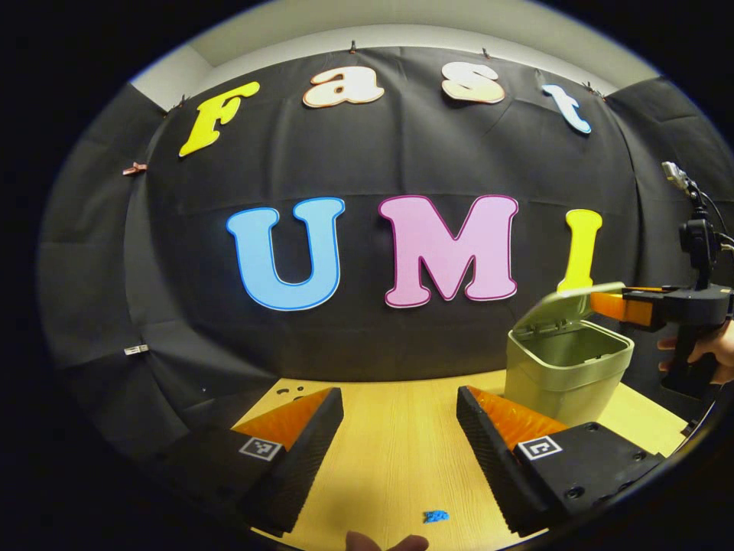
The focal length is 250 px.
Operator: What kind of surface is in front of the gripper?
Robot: It is a light wooden tabletop.
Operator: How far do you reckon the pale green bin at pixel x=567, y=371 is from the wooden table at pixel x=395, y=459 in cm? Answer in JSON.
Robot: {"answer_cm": 38.7}
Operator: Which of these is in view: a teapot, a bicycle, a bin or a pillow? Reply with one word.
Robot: Bin
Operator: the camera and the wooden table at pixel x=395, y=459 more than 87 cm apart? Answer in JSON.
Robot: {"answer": false}
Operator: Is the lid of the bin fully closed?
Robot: No, it's open.
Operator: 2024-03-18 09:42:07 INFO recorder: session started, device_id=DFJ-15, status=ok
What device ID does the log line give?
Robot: The device ID in the log line is DFJ-15.
